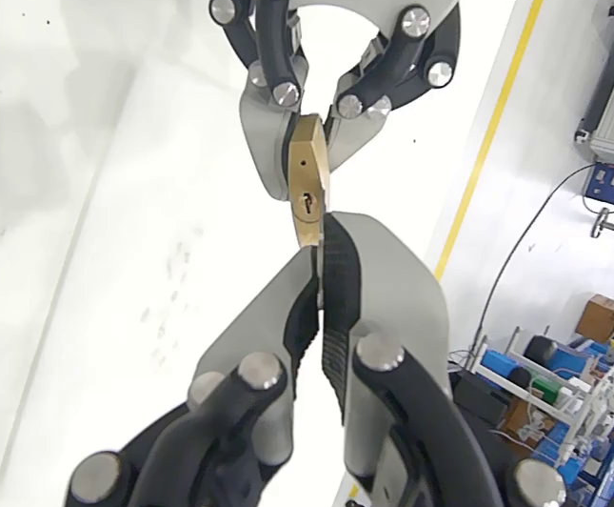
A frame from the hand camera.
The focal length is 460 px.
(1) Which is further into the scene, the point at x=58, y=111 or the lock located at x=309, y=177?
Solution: From the camera's viewpoint, the farther of the point at x=58, y=111 and the lock located at x=309, y=177 is the point at x=58, y=111.
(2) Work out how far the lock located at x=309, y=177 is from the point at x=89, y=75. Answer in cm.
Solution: A string stretched from the lock located at x=309, y=177 to the point at x=89, y=75 would measure 14.5 centimeters.
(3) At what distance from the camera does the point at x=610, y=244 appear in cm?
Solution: From where the picture was taken, the point at x=610, y=244 is about 513.0 centimeters away.
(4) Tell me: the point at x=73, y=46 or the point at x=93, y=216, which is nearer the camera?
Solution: Of the point at x=73, y=46 and the point at x=93, y=216, the lower depth value goes to the point at x=73, y=46.
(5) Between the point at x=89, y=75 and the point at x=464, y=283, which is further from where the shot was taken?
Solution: When the point at x=464, y=283 and the point at x=89, y=75 are compared by camera distance, the farther is the point at x=464, y=283.
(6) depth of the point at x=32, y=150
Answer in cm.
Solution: The point at x=32, y=150 is at a depth of 23.1 centimeters.
